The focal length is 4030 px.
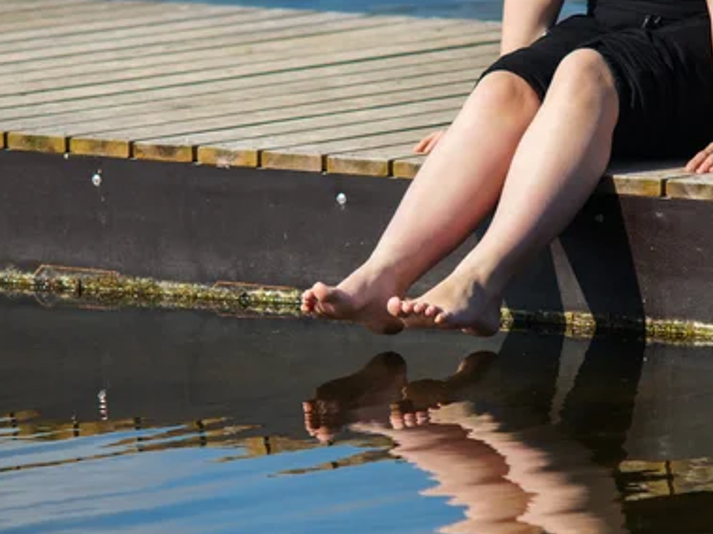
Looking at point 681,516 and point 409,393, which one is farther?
point 409,393

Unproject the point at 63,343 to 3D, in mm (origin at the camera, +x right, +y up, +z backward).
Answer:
(-631, -164, -8666)

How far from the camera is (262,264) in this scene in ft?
29.4

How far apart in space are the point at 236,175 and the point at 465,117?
96cm

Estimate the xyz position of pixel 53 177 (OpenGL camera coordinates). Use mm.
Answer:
(-692, 204, -9212)

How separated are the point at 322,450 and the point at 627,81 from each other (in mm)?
1319

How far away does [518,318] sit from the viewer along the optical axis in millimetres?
8580

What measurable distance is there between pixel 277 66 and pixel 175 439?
359cm

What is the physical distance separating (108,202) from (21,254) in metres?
0.38

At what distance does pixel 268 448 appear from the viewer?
7.10m

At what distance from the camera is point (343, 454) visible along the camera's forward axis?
7.01m

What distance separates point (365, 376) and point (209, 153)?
38.5 inches

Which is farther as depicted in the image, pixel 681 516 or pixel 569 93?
pixel 569 93

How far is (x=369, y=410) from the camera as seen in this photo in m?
7.56

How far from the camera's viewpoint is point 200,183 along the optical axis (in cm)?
892

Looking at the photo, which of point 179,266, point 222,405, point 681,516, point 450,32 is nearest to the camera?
point 681,516

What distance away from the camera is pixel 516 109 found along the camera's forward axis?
8024 millimetres

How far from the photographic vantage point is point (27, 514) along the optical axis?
20.8ft

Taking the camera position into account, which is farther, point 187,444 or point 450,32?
point 450,32

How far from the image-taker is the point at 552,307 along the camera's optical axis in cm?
849

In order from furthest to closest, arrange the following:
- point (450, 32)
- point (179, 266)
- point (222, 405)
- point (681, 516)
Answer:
point (450, 32) > point (179, 266) > point (222, 405) > point (681, 516)

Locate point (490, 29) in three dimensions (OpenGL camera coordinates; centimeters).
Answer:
(40, 71, -1193)

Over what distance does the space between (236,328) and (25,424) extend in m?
1.39
